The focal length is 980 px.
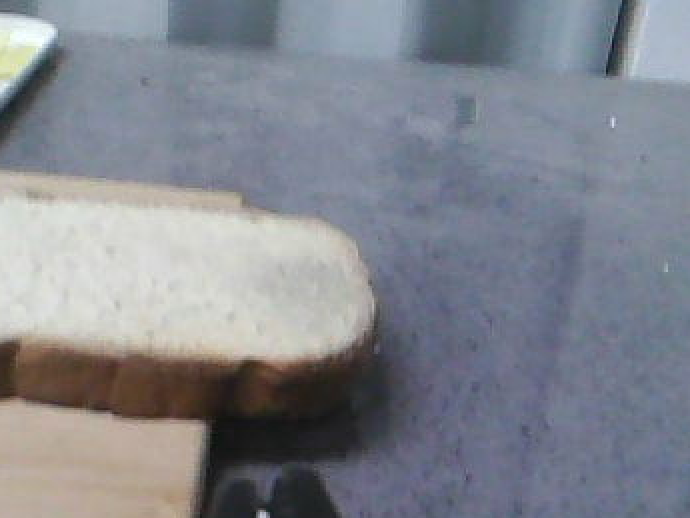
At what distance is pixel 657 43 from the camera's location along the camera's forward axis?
2.436ft

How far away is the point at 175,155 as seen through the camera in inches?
19.55

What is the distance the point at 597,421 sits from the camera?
1.019ft

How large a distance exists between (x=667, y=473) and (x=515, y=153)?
0.984ft

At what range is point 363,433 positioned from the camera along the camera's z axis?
288 millimetres

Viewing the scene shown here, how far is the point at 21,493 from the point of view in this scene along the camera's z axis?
8.71 inches

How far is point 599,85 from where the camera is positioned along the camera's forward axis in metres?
0.73

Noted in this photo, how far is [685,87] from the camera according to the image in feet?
2.47

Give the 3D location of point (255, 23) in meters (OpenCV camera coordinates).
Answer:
(-0.069, -0.181, 0.757)

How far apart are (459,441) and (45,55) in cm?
42.8

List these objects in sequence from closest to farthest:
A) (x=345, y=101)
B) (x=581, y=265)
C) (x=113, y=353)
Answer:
(x=113, y=353), (x=581, y=265), (x=345, y=101)

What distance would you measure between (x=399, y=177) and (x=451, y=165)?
1.57 inches

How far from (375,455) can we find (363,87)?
41.7cm

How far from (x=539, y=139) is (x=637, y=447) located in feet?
1.05

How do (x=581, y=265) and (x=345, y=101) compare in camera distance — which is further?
(x=345, y=101)

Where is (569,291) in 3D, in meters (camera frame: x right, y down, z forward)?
(0.087, 0.013, 0.397)

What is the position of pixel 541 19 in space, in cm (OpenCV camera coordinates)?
(14.5, -17.9, 76.0)

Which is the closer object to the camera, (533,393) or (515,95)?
(533,393)

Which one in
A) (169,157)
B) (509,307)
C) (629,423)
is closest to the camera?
(629,423)

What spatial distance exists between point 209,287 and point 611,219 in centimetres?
25.4

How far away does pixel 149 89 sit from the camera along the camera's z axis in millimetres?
602

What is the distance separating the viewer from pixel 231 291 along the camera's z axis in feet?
0.95
